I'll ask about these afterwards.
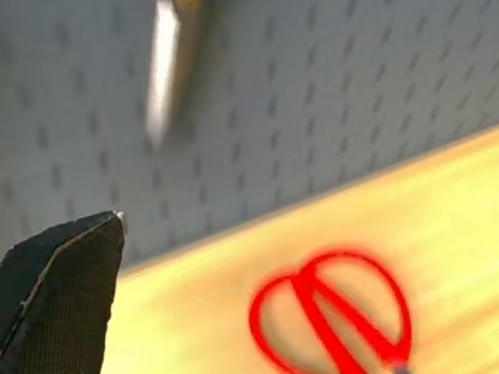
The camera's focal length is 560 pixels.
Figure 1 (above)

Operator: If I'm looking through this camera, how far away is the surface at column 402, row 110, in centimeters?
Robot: 38.6 cm
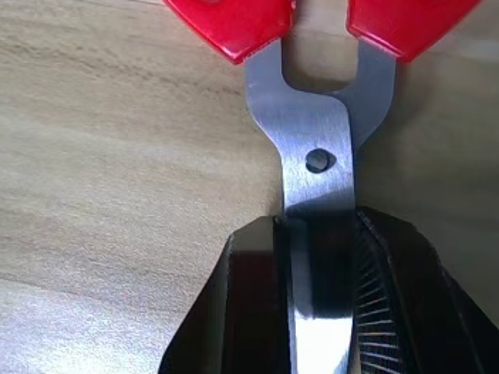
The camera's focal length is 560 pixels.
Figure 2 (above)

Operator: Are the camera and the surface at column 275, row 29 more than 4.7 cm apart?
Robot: yep
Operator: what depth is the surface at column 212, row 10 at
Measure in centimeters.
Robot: 10.0 cm
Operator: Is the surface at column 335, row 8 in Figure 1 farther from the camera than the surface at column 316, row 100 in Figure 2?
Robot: yep
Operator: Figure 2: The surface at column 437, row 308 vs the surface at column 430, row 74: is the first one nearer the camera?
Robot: yep
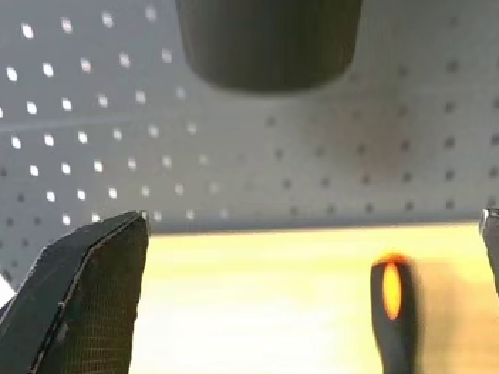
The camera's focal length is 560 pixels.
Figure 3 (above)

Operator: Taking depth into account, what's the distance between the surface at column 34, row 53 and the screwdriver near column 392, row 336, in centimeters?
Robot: 25.8 cm
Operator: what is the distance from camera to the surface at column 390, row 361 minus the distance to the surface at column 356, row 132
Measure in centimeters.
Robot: -6.1 cm
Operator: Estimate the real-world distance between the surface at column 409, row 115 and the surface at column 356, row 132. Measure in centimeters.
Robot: 3.3 cm
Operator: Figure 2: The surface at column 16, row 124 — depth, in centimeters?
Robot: 10.9 cm
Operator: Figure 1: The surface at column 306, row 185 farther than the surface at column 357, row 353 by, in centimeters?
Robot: 10.8 cm
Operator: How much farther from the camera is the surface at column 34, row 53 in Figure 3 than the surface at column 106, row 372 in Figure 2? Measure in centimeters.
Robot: 22.1 cm
